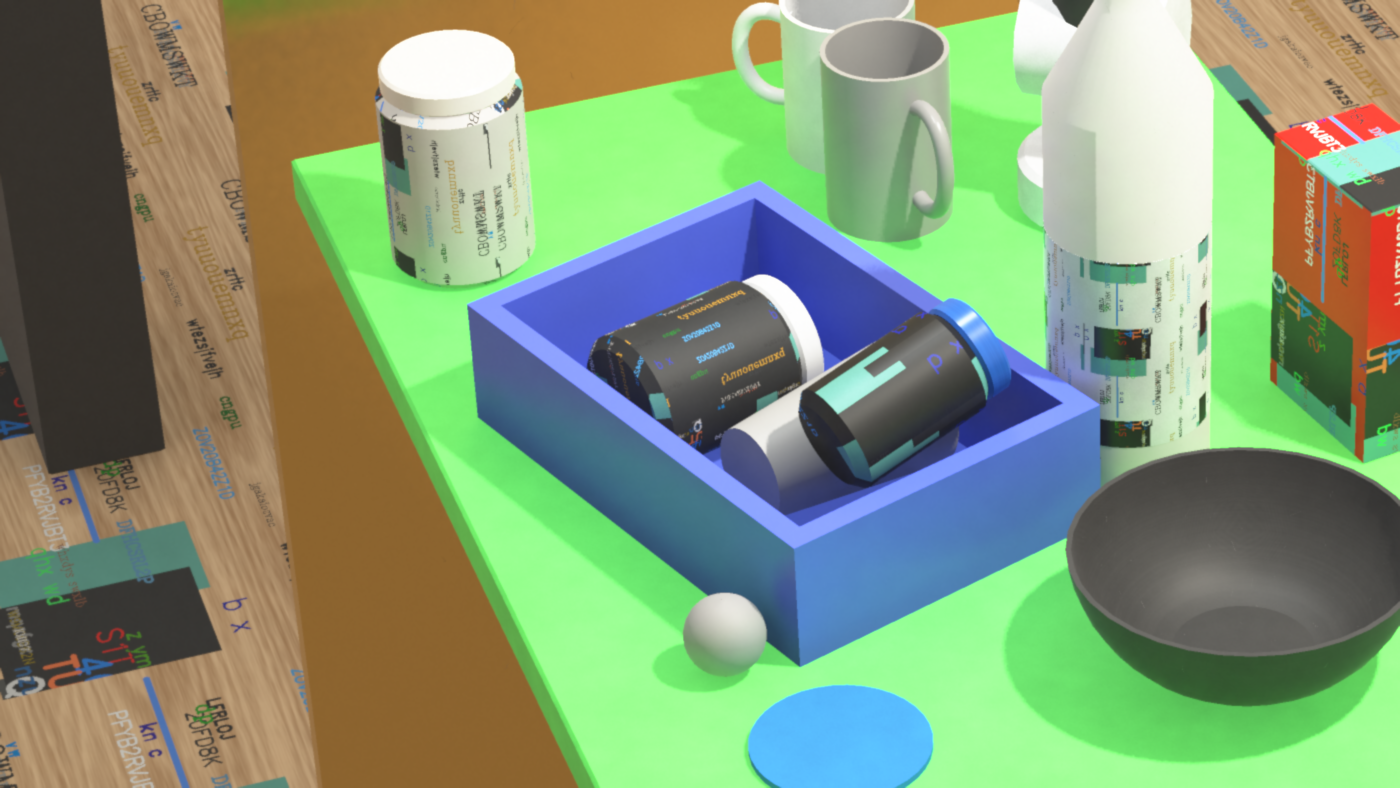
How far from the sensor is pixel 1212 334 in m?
2.580

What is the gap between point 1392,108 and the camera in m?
4.639

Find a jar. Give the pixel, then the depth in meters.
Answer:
(455,159), 2.608 meters

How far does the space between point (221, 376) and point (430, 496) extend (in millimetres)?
1263

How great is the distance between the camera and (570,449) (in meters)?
2.469

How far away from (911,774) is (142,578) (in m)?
1.912

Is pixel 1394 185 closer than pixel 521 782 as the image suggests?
Yes

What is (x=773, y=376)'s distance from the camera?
247.2 centimetres

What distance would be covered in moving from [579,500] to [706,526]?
127 mm

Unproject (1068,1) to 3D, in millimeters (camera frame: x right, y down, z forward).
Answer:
(210, -223, 2603)

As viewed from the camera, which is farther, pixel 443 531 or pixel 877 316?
pixel 443 531

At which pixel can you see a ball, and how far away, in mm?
(724, 634), 2312 mm

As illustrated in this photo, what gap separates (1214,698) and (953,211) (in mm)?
526

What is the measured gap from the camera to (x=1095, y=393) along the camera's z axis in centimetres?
240.7

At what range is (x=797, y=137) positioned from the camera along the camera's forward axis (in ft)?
9.021

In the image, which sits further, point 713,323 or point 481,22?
point 481,22

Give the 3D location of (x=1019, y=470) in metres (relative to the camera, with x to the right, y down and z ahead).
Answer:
(0.166, 0.040, 2.378)

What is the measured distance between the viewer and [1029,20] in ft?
8.599

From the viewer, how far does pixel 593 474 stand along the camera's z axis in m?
2.457
